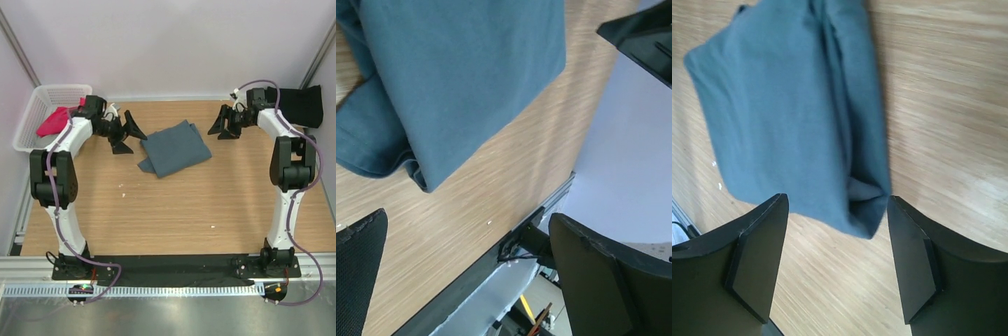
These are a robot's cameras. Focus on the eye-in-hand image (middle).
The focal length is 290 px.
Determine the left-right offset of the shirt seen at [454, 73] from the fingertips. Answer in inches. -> 0.5 to the left
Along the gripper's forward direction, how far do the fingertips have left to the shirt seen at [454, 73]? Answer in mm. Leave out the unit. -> 117
